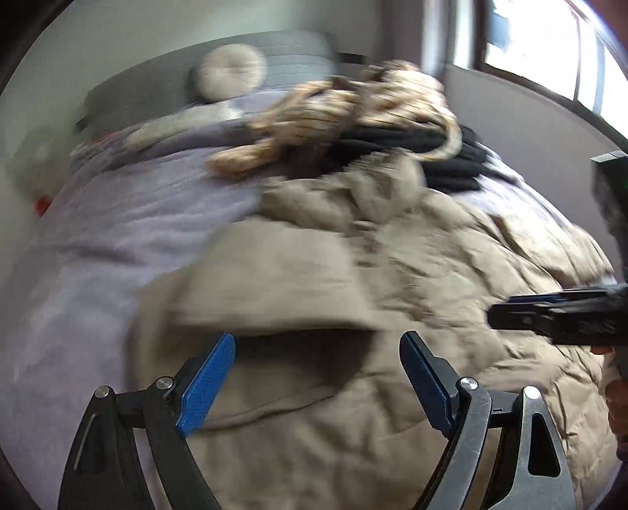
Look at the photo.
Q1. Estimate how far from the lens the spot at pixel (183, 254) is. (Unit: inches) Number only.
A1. 12.4

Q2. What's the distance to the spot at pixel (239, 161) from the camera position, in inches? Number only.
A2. 16.9

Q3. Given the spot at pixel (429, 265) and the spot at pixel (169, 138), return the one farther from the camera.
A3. spot at pixel (169, 138)

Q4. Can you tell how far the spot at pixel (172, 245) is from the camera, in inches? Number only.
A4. 12.9

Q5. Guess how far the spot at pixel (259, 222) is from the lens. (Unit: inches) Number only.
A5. 11.0

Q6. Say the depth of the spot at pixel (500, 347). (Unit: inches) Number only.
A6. 7.1

